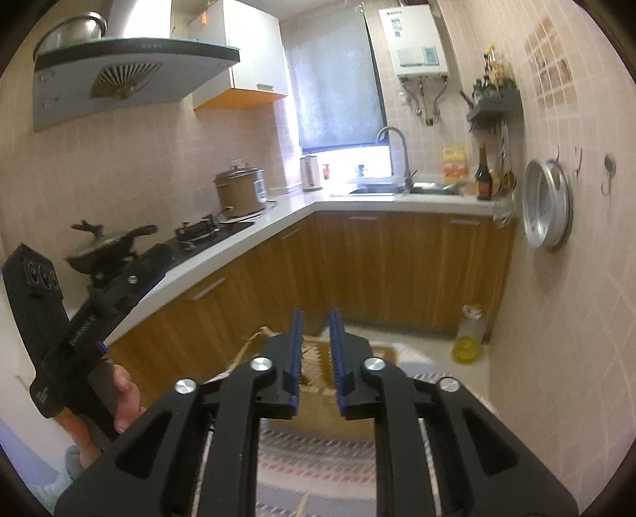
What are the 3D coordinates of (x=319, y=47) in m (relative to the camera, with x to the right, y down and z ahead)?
(0.013, -1.553, 1.307)

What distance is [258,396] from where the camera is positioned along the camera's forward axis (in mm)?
67

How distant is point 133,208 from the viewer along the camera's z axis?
93.6cm

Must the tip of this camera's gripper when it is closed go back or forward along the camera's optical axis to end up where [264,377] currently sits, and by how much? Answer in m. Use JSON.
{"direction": "back", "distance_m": 0.056}

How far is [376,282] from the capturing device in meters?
1.333

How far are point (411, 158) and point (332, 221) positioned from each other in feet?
2.406

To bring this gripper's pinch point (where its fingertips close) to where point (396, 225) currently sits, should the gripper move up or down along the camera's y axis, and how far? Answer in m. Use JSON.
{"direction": "up", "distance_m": 0.196}

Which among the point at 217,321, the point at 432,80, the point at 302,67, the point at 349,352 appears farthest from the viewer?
the point at 302,67

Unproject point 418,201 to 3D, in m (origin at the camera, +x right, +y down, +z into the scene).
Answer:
(0.459, -0.265, 1.036)

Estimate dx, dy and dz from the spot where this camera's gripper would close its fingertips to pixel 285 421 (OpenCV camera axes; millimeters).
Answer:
(-51, 212, 184)

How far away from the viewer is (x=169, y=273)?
0.670 metres

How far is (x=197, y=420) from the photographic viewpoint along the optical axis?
5.6 centimetres

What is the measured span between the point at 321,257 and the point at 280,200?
428 millimetres

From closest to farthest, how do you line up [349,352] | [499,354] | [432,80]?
1. [349,352]
2. [499,354]
3. [432,80]

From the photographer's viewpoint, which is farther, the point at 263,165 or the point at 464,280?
the point at 263,165

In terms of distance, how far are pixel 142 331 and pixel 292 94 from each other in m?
1.819

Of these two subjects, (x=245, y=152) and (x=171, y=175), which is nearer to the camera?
(x=171, y=175)

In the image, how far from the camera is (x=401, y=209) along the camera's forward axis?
1085 millimetres

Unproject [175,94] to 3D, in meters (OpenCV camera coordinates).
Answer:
(-0.753, -0.873, 0.914)

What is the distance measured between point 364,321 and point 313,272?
472 millimetres

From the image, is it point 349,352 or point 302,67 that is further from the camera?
point 302,67

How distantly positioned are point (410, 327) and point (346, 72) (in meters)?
1.748

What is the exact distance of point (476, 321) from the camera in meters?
1.030

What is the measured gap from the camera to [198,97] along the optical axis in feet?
3.508

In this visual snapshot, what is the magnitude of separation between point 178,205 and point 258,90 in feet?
2.576

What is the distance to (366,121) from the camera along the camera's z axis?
1467 mm

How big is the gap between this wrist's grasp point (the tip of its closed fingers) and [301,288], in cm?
115.4
